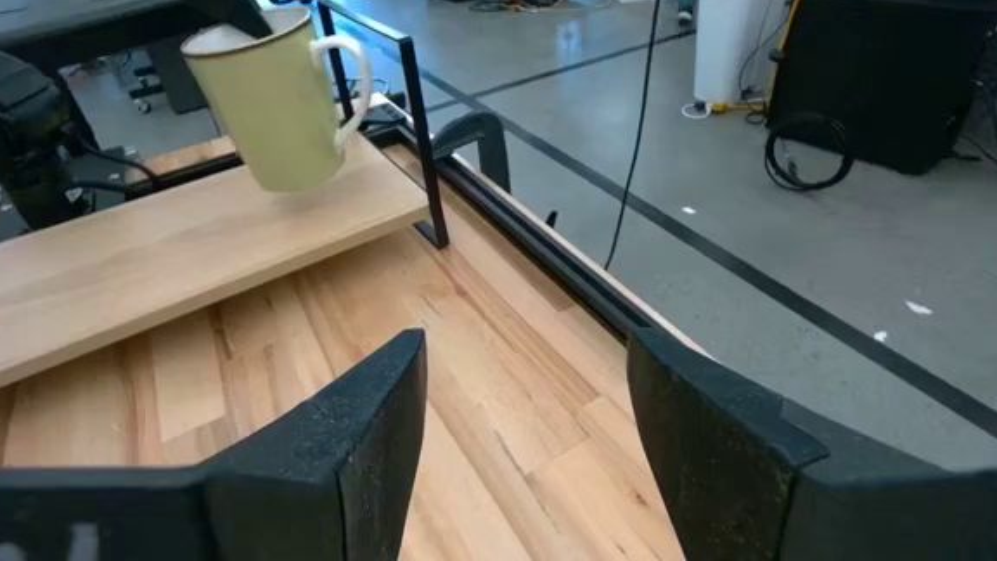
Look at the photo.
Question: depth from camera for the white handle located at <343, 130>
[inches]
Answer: 17.8

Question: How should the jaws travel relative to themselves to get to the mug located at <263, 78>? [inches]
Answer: left by 6.4; up by 1.2; forward by 12.4

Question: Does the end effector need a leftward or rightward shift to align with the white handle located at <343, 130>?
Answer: left

